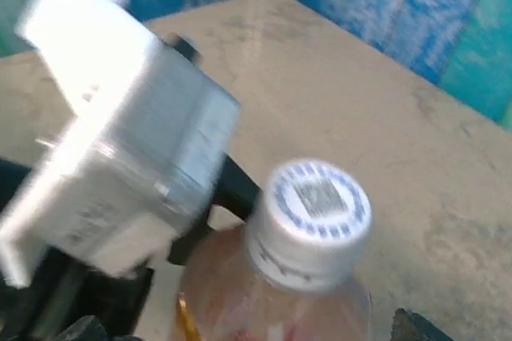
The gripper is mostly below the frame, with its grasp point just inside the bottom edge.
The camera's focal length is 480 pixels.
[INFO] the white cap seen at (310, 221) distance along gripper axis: 1.2 in
